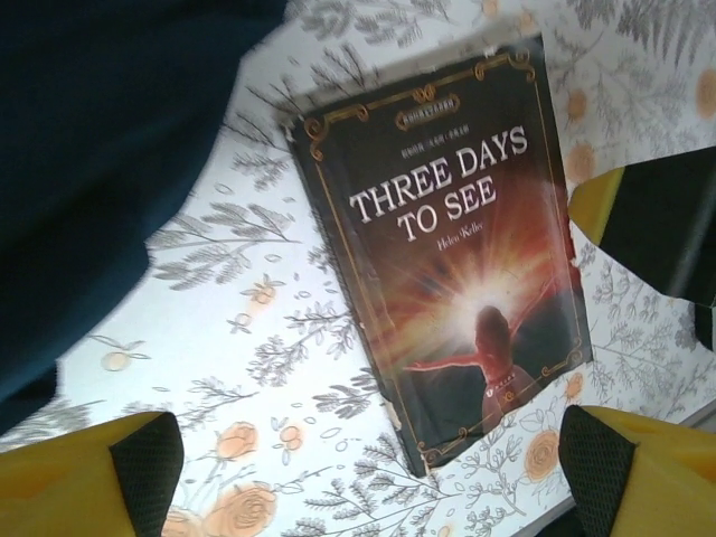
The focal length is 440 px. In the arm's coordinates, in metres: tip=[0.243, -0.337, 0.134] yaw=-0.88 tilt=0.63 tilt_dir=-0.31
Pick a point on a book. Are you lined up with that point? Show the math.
Book: pixel (448, 246)
Where the gripper would land if lowered straight down: (232, 320)
Error right in the picture ≈ 0.112 m
Error up in the picture ≈ 0.027 m
Picture right, in the arm's axes = (cos(yaw), sin(yaw)) = (cos(-0.88), sin(-0.88)) = (0.637, -0.771)
Picture up, in the arm's axes = (-sin(yaw), cos(yaw)) = (0.771, 0.637)
Move = error right × picture right + error up × picture up = 0.112 × (0.637, -0.771) + 0.027 × (0.771, 0.637) = (0.092, -0.069) m
New position = tip + move = (0.243, -0.337) + (0.092, -0.069) = (0.335, -0.406) m
Length of the move = √(0.092² + (-0.069)²) = 0.115 m
Lined up (within 0.02 m)? 0.115 ≥ 0.02, so no
